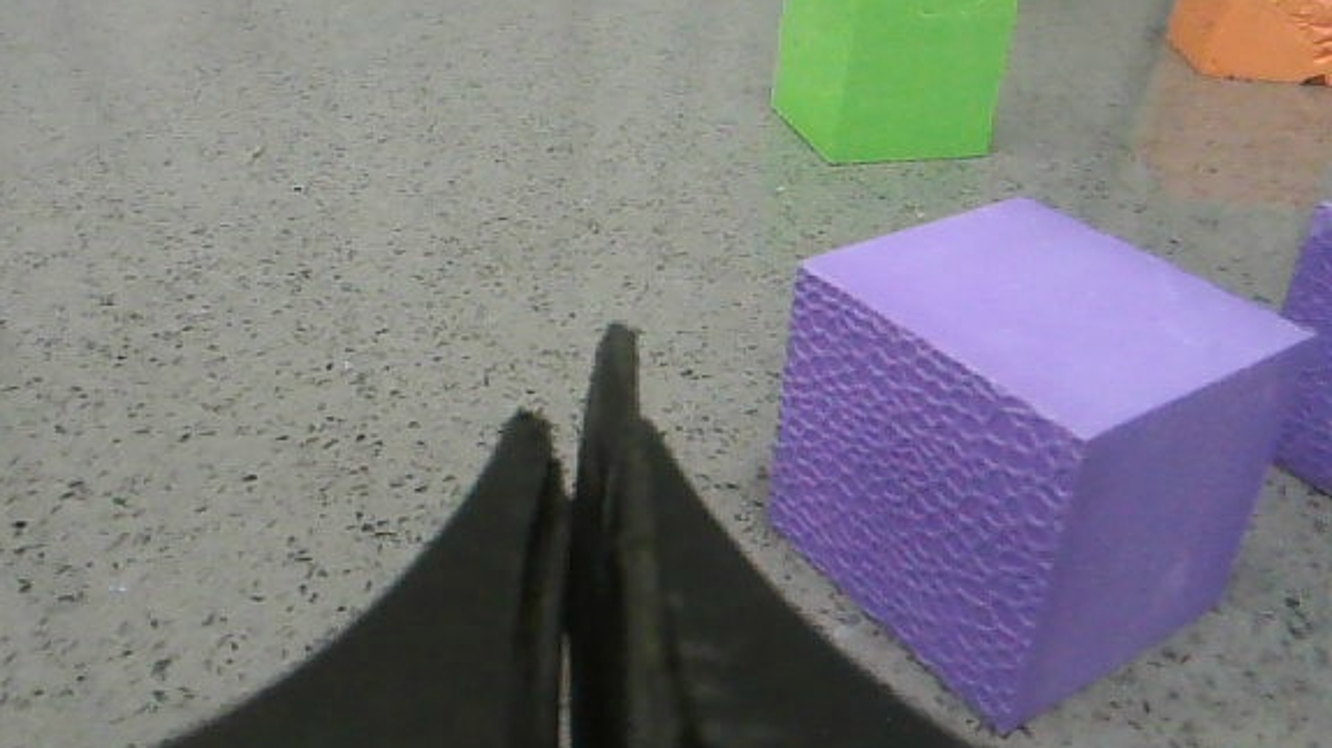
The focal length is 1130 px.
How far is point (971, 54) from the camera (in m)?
0.389
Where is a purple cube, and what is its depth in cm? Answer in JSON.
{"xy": [1032, 434], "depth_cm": 16.6}
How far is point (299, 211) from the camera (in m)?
0.346
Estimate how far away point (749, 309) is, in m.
0.304
